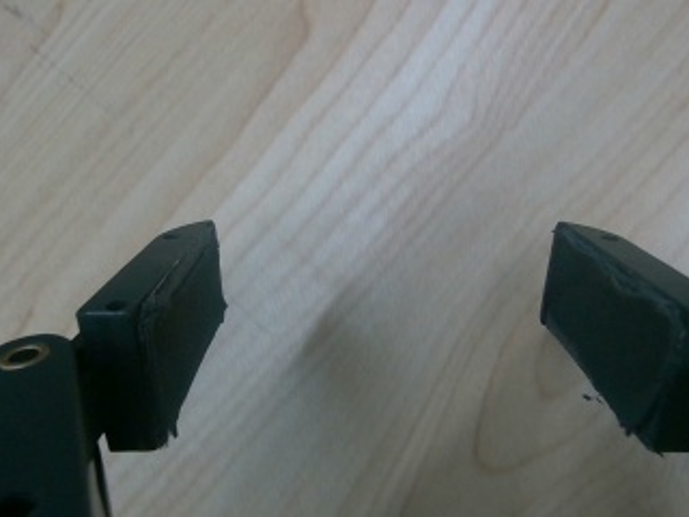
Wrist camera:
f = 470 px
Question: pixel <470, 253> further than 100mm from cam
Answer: Yep.

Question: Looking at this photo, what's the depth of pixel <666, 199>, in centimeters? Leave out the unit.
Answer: 11.1

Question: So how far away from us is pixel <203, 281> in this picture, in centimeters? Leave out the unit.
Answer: 9.5

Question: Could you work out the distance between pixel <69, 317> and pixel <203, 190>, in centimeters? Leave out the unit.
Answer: 5.8

